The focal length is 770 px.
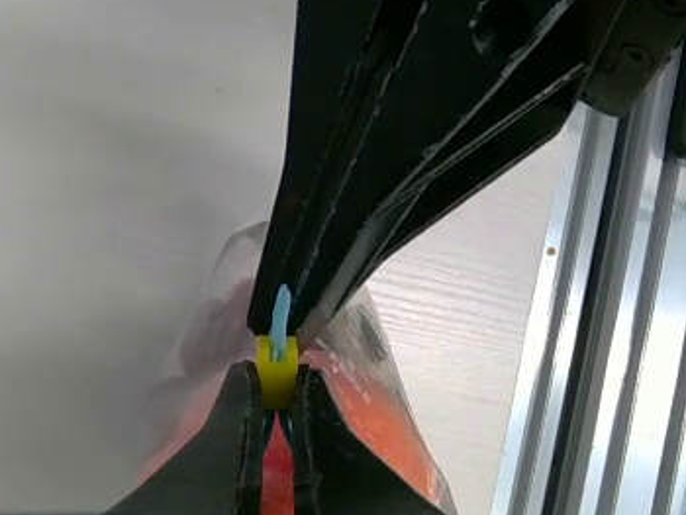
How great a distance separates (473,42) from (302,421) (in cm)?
5.9

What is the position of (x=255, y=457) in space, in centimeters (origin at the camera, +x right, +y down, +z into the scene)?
(-1.1, 2.6, 9.6)

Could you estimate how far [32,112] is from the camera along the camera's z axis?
0.332 m

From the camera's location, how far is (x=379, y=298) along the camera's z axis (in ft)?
1.186

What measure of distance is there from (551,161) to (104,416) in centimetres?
24.5

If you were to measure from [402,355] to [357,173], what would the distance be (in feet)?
0.799

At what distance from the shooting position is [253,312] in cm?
15.0

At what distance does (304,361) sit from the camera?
0.525 ft

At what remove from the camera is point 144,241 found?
33.8 centimetres

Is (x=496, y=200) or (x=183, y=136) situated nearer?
(x=183, y=136)

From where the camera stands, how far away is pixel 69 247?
1.085 ft

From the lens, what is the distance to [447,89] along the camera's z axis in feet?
0.372

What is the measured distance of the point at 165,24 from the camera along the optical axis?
34.8 centimetres

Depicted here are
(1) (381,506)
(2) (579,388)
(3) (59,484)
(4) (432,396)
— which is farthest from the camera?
(2) (579,388)

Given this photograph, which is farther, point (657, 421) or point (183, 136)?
point (657, 421)

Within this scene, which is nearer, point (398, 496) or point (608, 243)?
point (398, 496)

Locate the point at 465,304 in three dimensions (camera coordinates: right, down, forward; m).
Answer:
(0.058, 0.023, 0.371)

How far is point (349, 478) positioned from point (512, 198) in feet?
1.006

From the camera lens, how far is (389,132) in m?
0.121

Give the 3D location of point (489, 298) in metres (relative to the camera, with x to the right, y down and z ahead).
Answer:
(0.070, 0.020, 0.373)

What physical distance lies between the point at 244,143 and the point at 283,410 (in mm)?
250

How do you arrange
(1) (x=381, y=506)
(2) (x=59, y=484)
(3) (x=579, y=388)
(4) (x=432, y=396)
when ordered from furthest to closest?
1. (3) (x=579, y=388)
2. (4) (x=432, y=396)
3. (2) (x=59, y=484)
4. (1) (x=381, y=506)

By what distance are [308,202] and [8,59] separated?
254 millimetres
